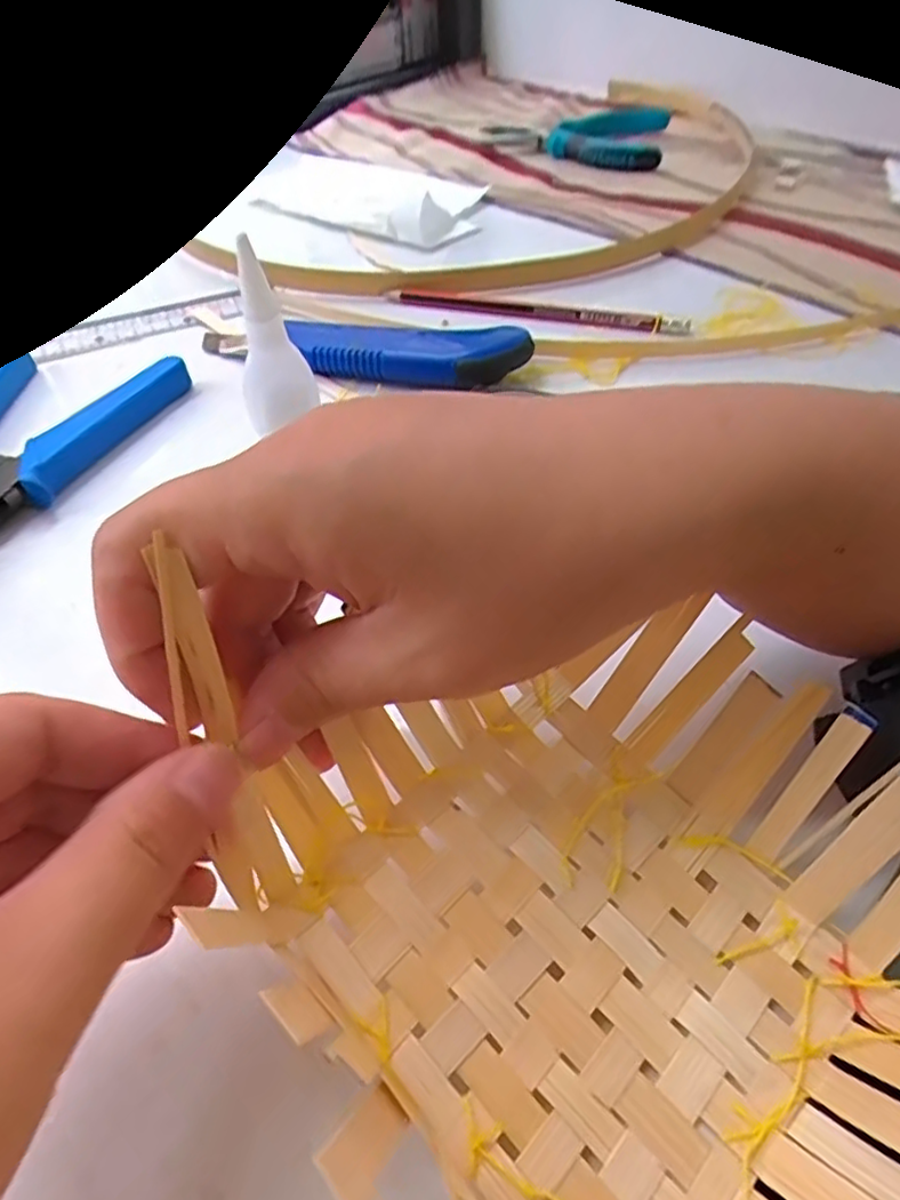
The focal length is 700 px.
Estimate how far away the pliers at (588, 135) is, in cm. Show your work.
Edges: (483, 131), (663, 131)
Physical span across the line of sight: about 14.1 cm
Span in the image = 663 - 483 = 180 px
Depth = focal length * physical span / span in the image = 700 * 14.1 / 180 = 54.8 cm
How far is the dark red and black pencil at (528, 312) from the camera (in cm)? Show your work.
Edges: (399, 296), (691, 329)
Physical span across the line of sight: about 15.9 cm
Span in the image = sqrt((691 - 399)^2 + (329 - 296)^2) = 294 px
Depth = focal length * physical span / span in the image = 700 * 15.9 / 294 = 37.9 cm
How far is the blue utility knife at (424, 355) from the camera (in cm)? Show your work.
Edges: (292, 344), (534, 349)
Physical span across the line of sight: about 11.6 cm
Span in the image = sqrt((534 - 292)^2 + (349 - 344)^2) = 242 px
Depth = focal length * physical span / span in the image = 700 * 11.6 / 242 = 33.6 cm
